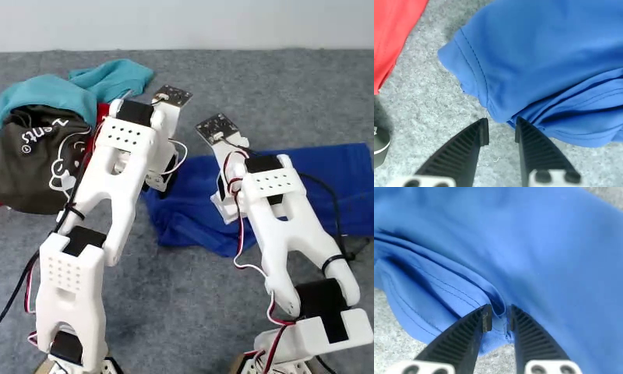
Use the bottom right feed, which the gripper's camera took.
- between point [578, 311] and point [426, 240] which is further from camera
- Point [578, 311] sits farther back.
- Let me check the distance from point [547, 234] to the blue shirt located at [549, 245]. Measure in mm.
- Around 9 mm, point to point.
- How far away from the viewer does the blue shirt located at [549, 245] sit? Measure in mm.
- Around 137 mm.
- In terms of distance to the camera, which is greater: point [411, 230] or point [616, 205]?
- Point [616, 205] sits farther back.
